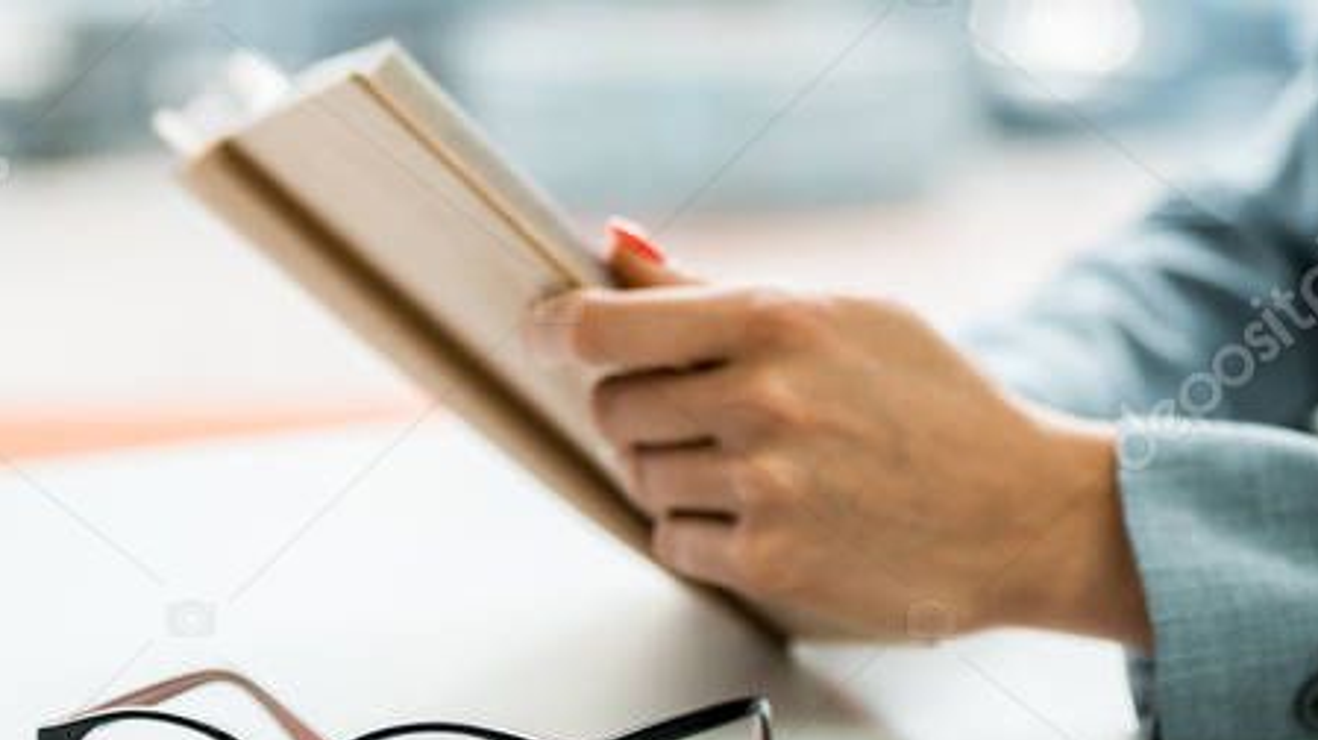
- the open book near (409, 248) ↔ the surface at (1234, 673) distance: 23.5 cm
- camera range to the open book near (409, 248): 88.1 cm
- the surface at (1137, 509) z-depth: 90.5 cm
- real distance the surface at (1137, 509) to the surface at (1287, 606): 4.6 cm
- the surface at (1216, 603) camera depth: 89.9 cm
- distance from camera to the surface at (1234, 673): 89.4 cm
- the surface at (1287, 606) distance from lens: 90.0 cm
